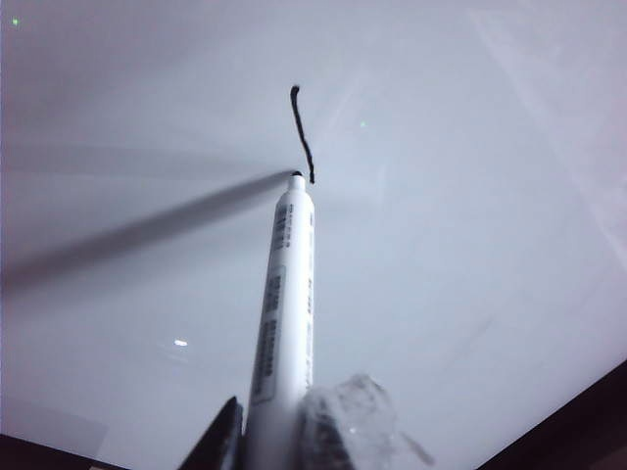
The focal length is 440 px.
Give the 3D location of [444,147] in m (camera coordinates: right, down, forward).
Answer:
(0.049, -0.034, 0.176)

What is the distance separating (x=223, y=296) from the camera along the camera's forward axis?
0.253 metres

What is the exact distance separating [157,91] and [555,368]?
0.255 meters

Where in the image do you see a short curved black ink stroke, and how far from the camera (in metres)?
(300,128), 0.179 metres

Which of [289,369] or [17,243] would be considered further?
[17,243]

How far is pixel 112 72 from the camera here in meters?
0.174

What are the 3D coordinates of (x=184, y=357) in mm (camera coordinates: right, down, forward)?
(-91, 84, 301)

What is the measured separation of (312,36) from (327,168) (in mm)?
53

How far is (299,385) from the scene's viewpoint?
10.4 cm

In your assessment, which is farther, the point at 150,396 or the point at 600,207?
the point at 150,396

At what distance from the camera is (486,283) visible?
221 mm

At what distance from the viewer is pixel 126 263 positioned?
246mm

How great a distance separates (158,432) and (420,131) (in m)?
0.348

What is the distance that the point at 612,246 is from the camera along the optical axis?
0.198 meters

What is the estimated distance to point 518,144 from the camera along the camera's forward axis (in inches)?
6.76

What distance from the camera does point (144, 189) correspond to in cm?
21.0

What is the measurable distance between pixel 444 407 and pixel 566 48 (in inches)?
9.25

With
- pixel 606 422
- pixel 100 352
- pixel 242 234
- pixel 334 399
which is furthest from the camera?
pixel 100 352
